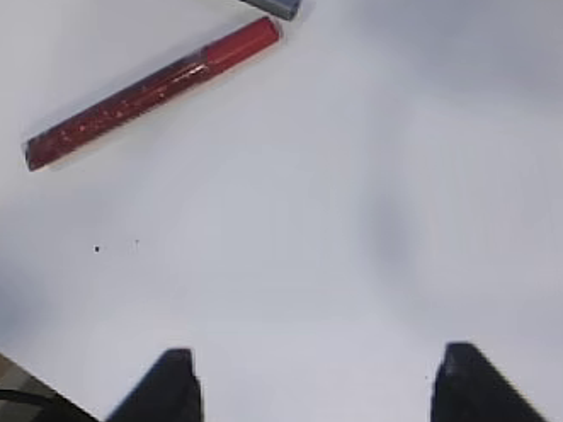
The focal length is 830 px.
measured depth of the point at (249, 366):
38.3 centimeters
the point at (531, 354) observed depth:
35.4 centimeters
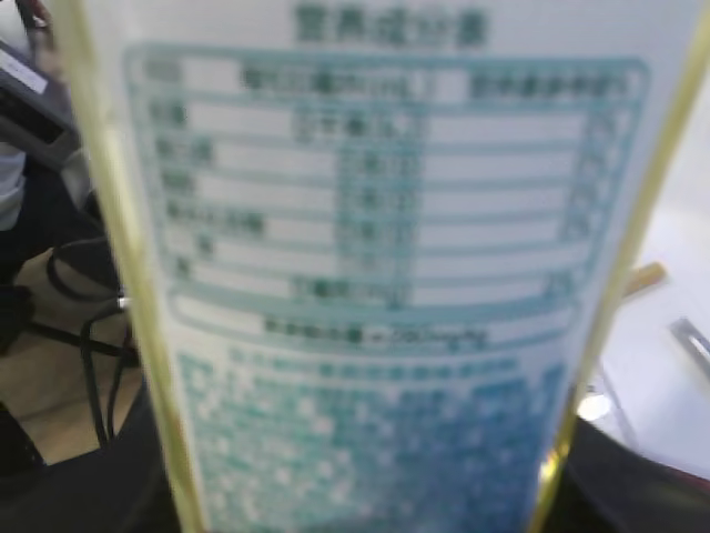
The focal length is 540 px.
measured depth of the point at (102, 511):
6.3 centimeters
the point at (638, 262) observed depth:
43.5 centimeters
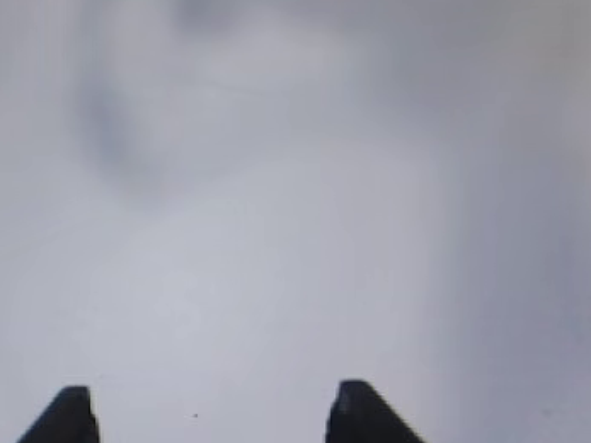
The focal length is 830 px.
measured depth of the point at (106, 86):
27.0 centimeters
the point at (504, 123) observed depth:
27.9 centimeters
